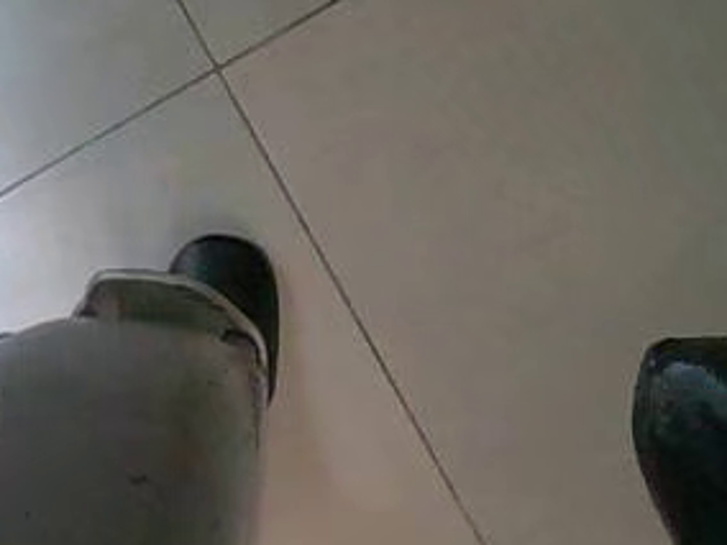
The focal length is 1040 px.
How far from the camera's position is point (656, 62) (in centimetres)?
60.2

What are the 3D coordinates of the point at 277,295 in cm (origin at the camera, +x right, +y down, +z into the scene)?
(-5.0, 1.4, 59.7)

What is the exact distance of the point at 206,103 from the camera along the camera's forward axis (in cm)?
58.6

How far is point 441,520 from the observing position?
617 millimetres

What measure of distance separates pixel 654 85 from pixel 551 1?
7.5cm

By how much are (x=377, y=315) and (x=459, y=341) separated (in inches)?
1.95

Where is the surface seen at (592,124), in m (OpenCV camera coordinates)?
(0.127, -0.083, 0.603)

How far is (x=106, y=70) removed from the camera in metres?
0.580

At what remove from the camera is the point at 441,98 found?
0.595 m

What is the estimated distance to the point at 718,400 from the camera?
90 millimetres

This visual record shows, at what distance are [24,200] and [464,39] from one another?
0.266 metres

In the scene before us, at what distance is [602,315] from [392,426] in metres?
0.136

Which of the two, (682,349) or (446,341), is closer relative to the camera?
(682,349)

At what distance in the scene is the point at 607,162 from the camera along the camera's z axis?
0.605 m

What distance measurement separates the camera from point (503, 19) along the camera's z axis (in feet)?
1.948

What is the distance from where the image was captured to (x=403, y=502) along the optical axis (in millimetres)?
614

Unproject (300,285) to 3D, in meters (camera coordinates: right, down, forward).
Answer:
(-0.037, 0.008, 0.598)

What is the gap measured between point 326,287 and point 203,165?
0.327ft

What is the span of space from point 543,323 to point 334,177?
0.147 m
